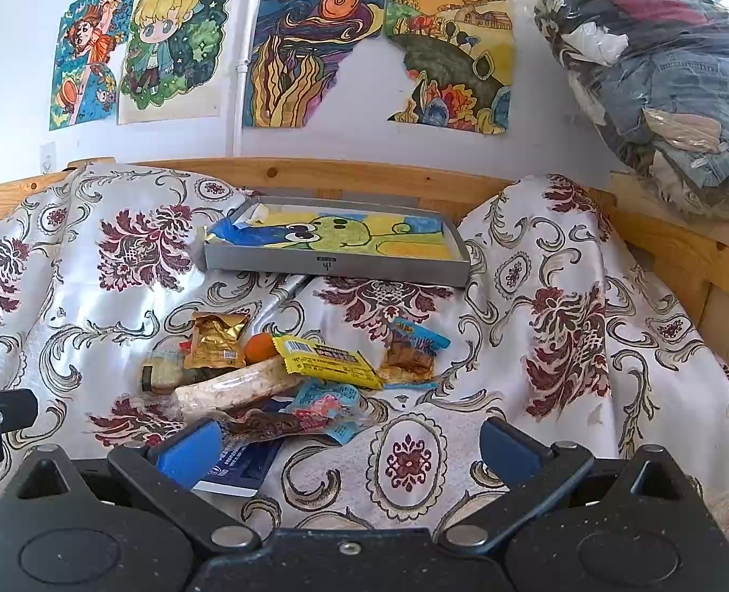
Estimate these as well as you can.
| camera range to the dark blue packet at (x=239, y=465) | 25 cm. |
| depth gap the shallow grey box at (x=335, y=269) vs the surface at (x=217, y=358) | 14 cm. |
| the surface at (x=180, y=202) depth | 57 cm. |
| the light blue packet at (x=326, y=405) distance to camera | 33 cm. |
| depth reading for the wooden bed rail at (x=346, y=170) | 71 cm. |
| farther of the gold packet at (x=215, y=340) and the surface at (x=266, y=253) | The surface at (x=266, y=253). |
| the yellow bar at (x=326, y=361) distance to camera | 37 cm. |
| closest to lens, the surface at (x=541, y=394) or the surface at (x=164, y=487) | The surface at (x=164, y=487). |
